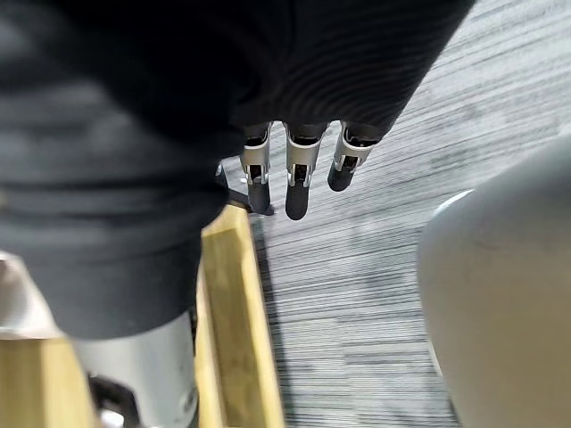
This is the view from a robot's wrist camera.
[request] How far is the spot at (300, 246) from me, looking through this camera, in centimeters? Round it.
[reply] 66 centimeters
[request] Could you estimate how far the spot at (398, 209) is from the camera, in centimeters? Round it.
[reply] 56 centimeters
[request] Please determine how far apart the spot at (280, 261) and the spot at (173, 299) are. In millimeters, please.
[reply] 627 millimeters
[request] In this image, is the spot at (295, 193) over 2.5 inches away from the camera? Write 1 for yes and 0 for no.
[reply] 1
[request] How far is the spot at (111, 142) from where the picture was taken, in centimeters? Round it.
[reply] 4 centimeters
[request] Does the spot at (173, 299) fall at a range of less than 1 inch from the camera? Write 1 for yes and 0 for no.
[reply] 0
